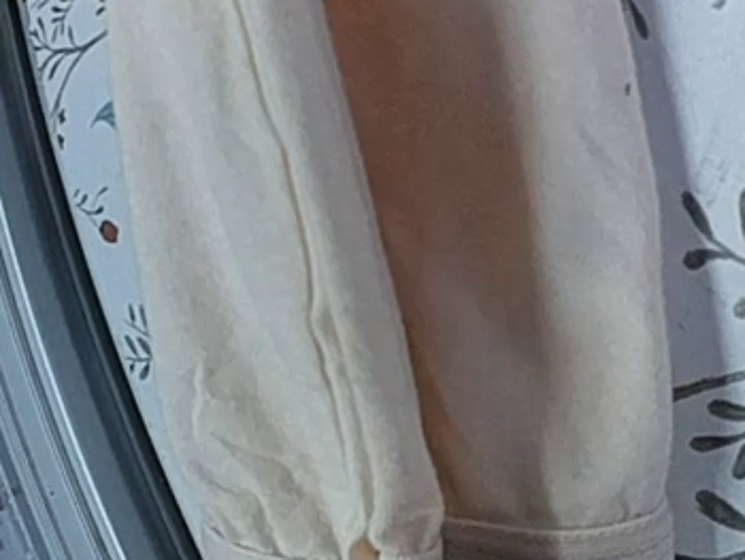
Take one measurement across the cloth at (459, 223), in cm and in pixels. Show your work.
True size ~ 7.5 cm
Opposite edges: (136, 245), (657, 211)
Size in pixels = sqrt((657 - 136)**2 + (245 - 211)**2) = 522 px
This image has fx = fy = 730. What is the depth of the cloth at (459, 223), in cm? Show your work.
Distance = focal length * true size / size in pixels = 730 * 7.5 / 522 = 10.5 cm
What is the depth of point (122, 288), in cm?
17.3
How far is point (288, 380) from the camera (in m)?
0.096
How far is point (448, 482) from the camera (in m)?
0.102
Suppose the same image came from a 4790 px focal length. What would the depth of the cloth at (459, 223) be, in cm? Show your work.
Distance = focal length * true size / size in pixels = 4790 * 7.5 / 522 = 68.8 cm
